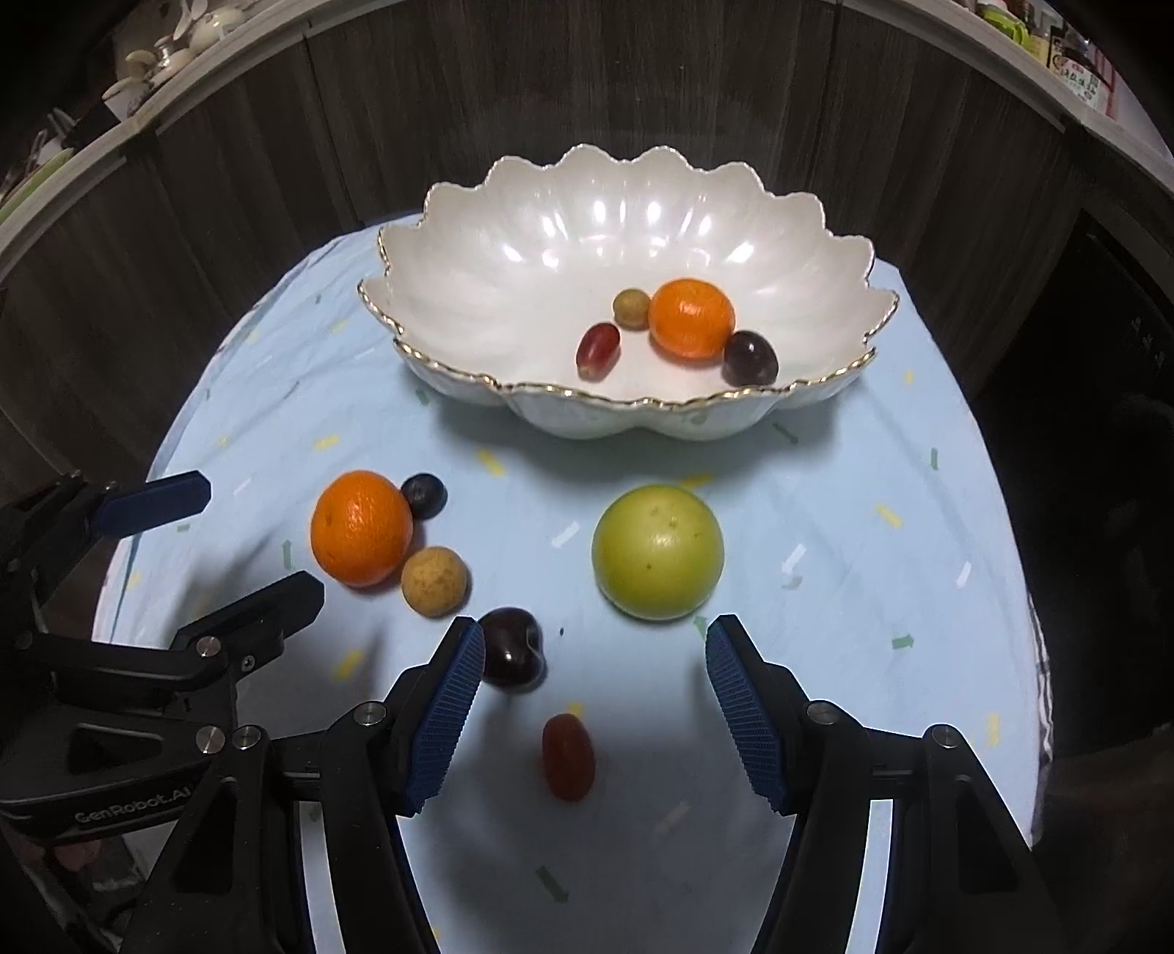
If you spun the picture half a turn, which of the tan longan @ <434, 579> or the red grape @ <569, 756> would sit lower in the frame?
the tan longan
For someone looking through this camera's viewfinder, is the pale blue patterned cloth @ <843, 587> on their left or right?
right
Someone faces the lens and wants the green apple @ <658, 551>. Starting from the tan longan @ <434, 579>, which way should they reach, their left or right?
left
